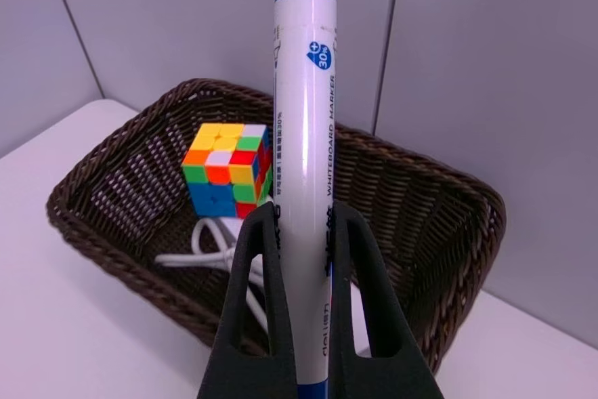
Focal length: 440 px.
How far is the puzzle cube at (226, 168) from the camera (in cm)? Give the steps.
Actual span ≈ 7.7 cm
Edges: (226, 122), (226, 217)
Span in the image = 217 - 122 = 95 px
Distance = focal length · actual span / span in the image = 440 · 7.7 / 95 = 35.7 cm
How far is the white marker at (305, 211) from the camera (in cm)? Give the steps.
Actual span ≈ 1.4 cm
Edges: (279, 211), (330, 211)
Span in the image = 330 - 279 = 51 px
Distance = focal length · actual span / span in the image = 440 · 1.4 / 51 = 12.1 cm
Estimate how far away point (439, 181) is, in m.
0.310
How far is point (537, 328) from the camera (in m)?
0.347
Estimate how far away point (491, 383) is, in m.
0.322
